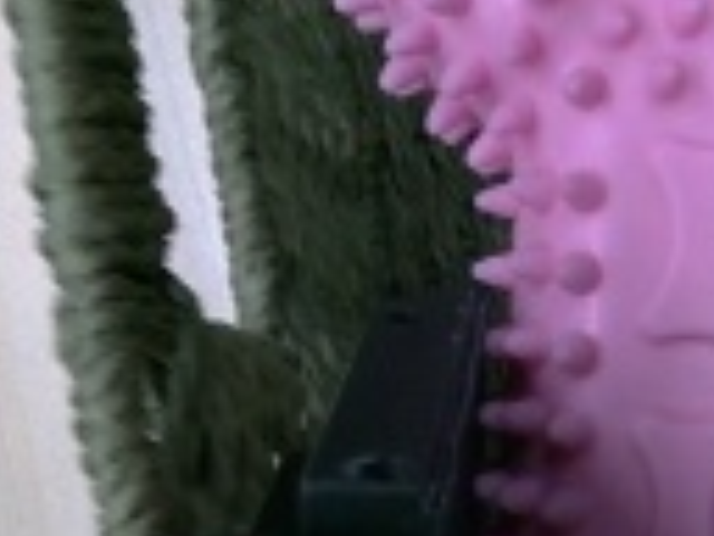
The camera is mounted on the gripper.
distance camera the pink spiky bone toy at (711, 315)
In millimeters, please. Answer: 73mm.
Compute the depth of the surface at (248, 242) in camera coordinates. In millimeters, please. Answer: 165mm.
The surface at (186, 477) — depth (millimeters)? Answer: 126mm.
Distance between the pink spiky bone toy at (711, 315) and the surface at (198, 209) please
In millimeters, please. Answer: 183mm.
Distance between the surface at (287, 220) and the surface at (248, 242) please
In millimeters, please. Answer: 14mm.
How far is the surface at (287, 220) from where the picture was taken (millimeters)? Answer: 178mm.
